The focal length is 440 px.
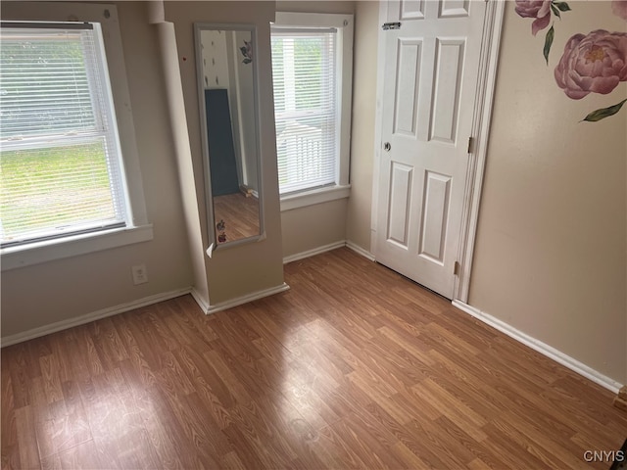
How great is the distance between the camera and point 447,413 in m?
1.97

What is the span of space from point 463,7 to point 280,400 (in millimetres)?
2178

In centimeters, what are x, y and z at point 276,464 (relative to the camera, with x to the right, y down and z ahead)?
(-14, 90, 173)

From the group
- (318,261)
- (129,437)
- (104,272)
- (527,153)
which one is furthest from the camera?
(318,261)

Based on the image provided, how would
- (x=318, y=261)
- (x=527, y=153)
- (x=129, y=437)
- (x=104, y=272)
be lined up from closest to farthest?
(x=129, y=437) → (x=527, y=153) → (x=104, y=272) → (x=318, y=261)

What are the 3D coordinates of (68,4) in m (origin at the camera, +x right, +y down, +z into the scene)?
(-1.17, -1.10, 2.11)

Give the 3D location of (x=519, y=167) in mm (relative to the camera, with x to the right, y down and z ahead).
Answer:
(1047, -341, 2258)

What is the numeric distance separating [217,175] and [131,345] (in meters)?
1.05

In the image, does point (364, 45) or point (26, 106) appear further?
point (364, 45)

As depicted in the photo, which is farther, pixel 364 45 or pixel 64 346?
pixel 364 45

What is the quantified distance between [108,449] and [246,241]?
4.29 ft

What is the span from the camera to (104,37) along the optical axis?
2.22m

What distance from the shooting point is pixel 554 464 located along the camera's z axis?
1732mm

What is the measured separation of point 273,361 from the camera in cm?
231

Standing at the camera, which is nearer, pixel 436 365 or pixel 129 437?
pixel 129 437

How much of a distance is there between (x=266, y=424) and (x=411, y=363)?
0.81 m

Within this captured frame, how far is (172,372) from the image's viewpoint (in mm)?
2234

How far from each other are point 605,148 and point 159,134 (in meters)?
2.24

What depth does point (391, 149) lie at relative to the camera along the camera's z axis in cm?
298

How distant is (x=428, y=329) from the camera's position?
2570 millimetres

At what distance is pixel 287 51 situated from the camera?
113 inches

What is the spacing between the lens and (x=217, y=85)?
91.7 inches

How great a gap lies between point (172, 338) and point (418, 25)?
2.27 m
